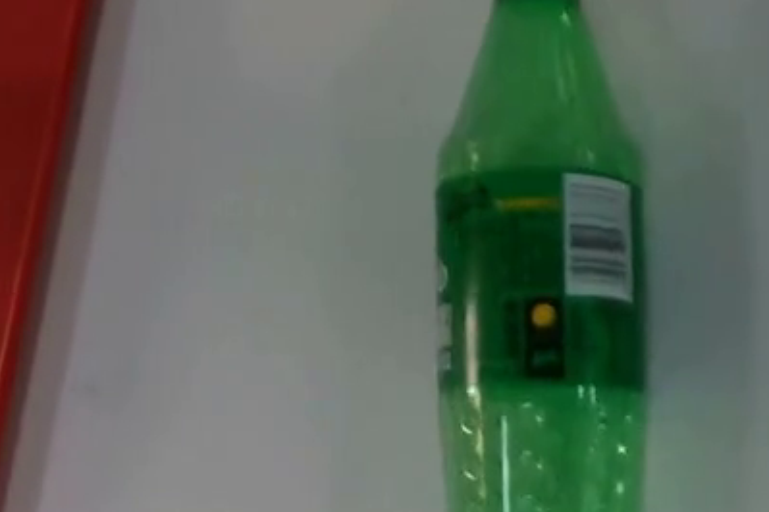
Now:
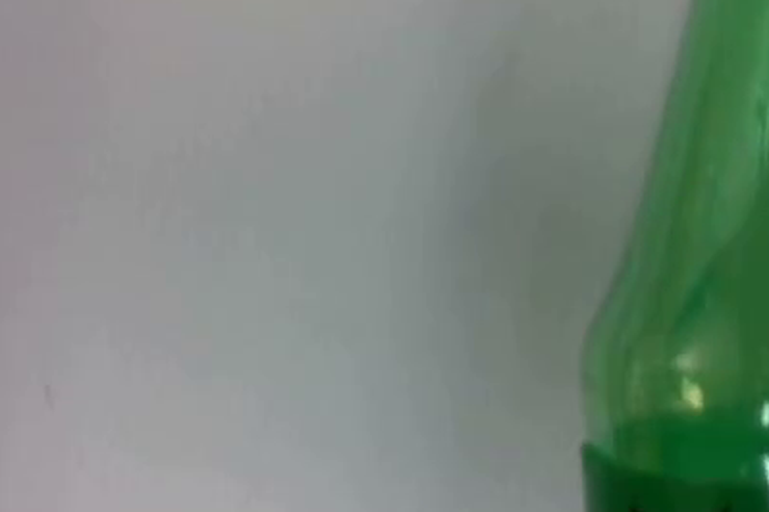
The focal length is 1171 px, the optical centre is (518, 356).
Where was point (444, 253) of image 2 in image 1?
[394, 168]
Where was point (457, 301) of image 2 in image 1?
[398, 190]
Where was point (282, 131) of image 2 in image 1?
[322, 112]
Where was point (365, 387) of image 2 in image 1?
[350, 229]
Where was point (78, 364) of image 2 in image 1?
[205, 216]
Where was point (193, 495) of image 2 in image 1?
[258, 280]
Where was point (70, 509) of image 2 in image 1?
[191, 287]
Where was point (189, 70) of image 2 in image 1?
[280, 82]
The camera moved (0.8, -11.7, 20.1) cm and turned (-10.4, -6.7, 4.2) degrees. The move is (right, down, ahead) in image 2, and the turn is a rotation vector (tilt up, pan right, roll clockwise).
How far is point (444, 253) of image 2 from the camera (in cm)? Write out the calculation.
Match in image 1: (394, 168)
Lens distortion: small
Without the rotation = (394, 168) rotated by (10.4, 6.7, -4.2) degrees = (507, -52)
Disparity in y = -52 − 253 = -305 px
Pixels from centre = -52 − 356 = -408 px
Depth = (focal length × move down − pixels from centre × move ahead) / disparity = (1171 × (-11.7) − (-408) × 20.1) / (-305) = (-13700.7 − (-8200.8)) / (-305) = -5499.9 / (-305) = 18.0 cm
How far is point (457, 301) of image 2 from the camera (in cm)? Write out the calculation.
Match in image 1: (398, 190)
Lens distortion: small
Without the rotation = (398, 190) rotated by (10.4, 6.7, -4.2) degrees = (513, -29)
Disparity in y = -29 − 301 = -330 px
Pixels from centre = -29 − 356 = -385 px
Depth = (focal length × move down − pixels from centre × move ahead) / disparity = (1171 × (-11.7) − (-385) × 20.1) / (-330) = (-13700.7 − (-7738.5)) / (-330) = -5962.2 / (-330) = 18.1 cm
